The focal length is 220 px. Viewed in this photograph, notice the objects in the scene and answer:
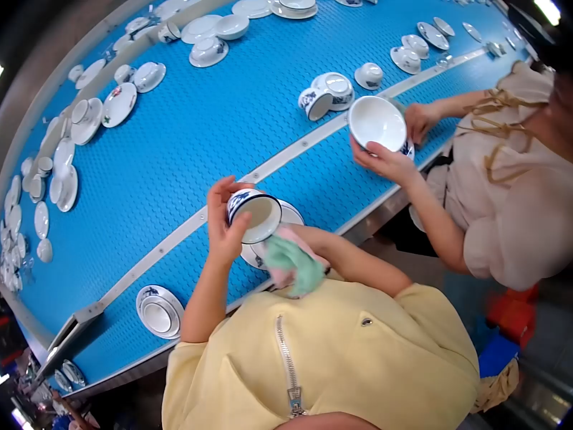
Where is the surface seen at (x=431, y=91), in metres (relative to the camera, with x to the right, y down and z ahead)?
(0.465, -0.398, 0.518)

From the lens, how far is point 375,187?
508 mm

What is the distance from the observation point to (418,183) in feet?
1.06

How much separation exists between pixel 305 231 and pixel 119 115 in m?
0.62

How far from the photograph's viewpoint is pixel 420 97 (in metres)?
0.51

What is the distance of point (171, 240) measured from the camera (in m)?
0.48

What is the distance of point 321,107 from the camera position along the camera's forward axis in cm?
47.0

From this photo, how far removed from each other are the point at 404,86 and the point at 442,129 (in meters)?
0.17

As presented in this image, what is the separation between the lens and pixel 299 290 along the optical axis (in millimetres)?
309

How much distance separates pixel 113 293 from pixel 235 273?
1.341ft

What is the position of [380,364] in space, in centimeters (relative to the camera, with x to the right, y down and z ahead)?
(8.9, 14.2, 16.1)

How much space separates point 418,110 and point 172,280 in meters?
0.74

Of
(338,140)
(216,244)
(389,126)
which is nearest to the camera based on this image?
(216,244)

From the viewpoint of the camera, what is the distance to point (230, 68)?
493mm

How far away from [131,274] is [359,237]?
62.3 centimetres

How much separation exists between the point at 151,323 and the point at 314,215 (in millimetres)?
481

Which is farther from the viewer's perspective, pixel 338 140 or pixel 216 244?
pixel 338 140

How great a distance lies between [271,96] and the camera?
1.635 feet

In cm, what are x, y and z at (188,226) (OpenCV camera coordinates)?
(-22.9, 2.6, 48.6)

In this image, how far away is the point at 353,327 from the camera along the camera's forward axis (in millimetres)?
210

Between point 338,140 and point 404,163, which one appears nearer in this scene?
point 404,163

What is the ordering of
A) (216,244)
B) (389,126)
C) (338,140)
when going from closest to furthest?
(216,244) → (389,126) → (338,140)
